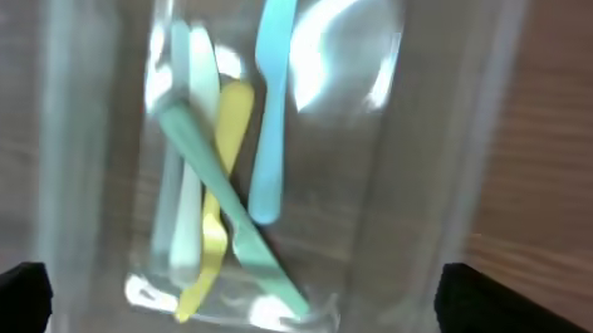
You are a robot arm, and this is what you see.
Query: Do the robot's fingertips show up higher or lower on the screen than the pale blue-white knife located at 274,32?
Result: lower
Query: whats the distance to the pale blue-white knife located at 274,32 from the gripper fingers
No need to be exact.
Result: about 8 in
